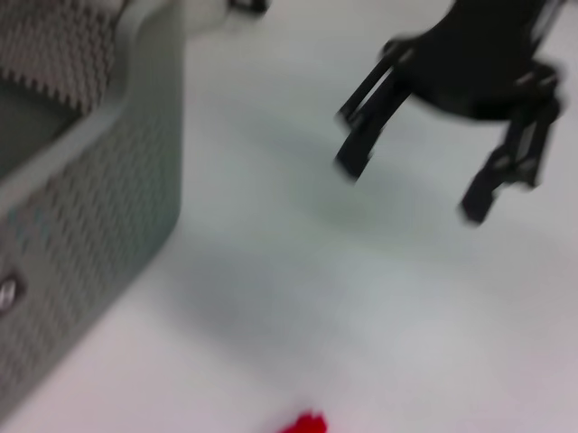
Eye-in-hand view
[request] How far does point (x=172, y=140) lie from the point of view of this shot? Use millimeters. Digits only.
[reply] 304
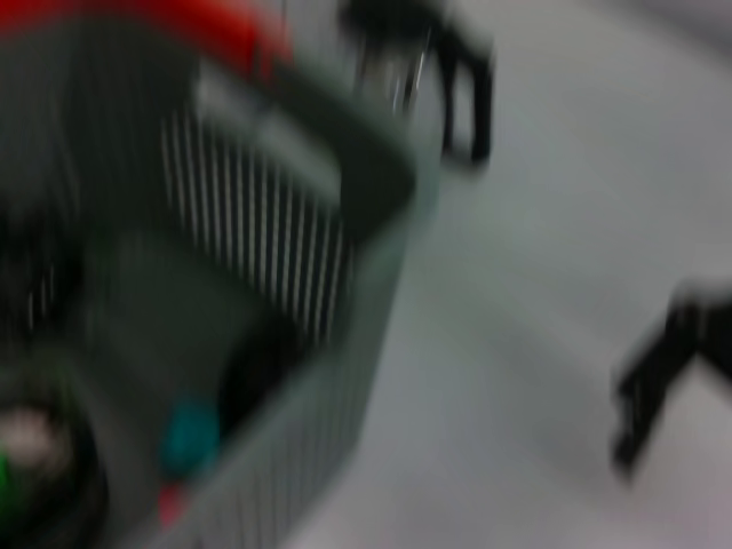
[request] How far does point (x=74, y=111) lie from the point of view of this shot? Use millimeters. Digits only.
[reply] 403
